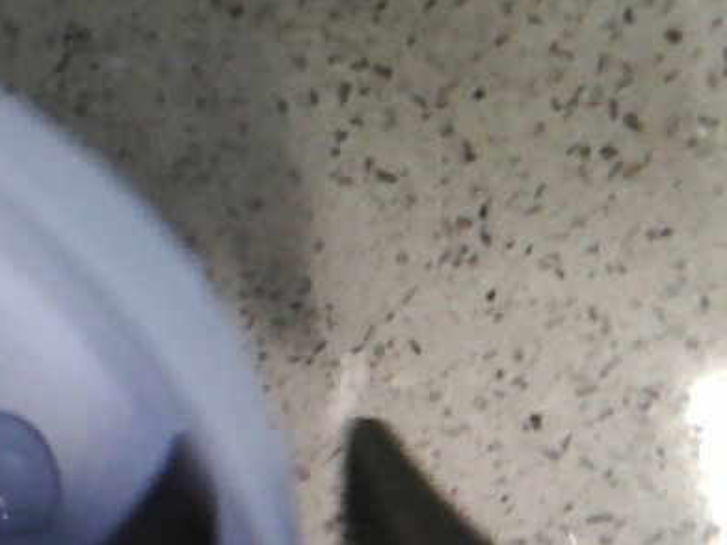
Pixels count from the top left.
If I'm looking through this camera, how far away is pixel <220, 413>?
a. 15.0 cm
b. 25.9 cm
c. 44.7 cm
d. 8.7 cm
a. 15.0 cm
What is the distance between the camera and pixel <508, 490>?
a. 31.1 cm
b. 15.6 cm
b. 15.6 cm
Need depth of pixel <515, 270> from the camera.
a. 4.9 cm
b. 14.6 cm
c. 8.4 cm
b. 14.6 cm
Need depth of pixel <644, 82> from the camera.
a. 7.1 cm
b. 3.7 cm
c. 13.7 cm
c. 13.7 cm
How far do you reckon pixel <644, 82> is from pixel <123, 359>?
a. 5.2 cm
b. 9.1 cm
b. 9.1 cm
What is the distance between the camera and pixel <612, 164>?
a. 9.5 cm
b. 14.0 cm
b. 14.0 cm
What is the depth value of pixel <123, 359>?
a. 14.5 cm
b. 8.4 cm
a. 14.5 cm
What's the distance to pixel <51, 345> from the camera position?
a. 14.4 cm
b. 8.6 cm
a. 14.4 cm
